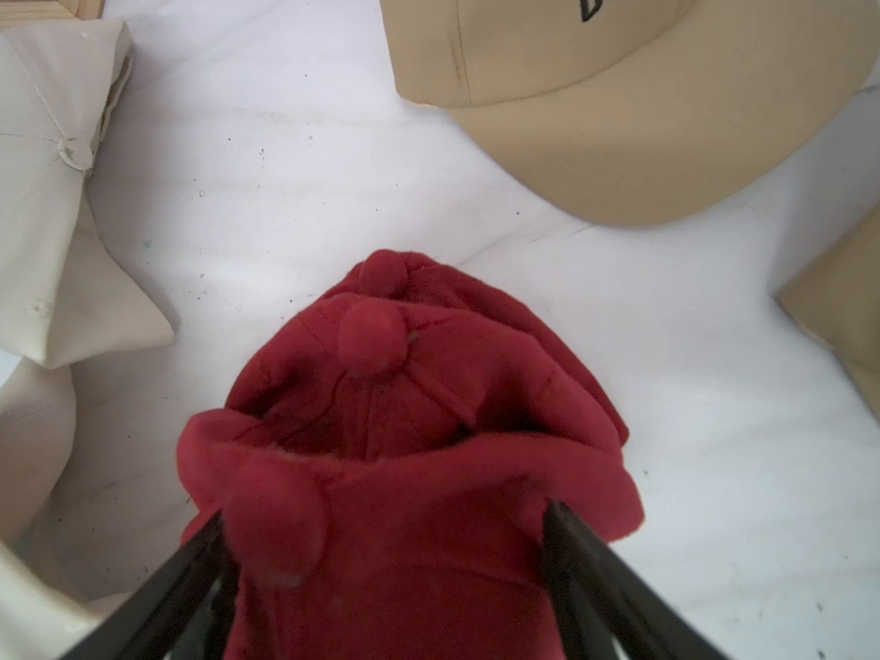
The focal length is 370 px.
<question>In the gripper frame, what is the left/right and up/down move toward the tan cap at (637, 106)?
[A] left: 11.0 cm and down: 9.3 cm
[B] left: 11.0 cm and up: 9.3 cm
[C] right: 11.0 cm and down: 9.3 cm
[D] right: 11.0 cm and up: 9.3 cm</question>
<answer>D</answer>
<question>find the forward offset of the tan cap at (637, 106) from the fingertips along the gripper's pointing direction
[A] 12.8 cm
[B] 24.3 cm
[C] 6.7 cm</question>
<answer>A</answer>
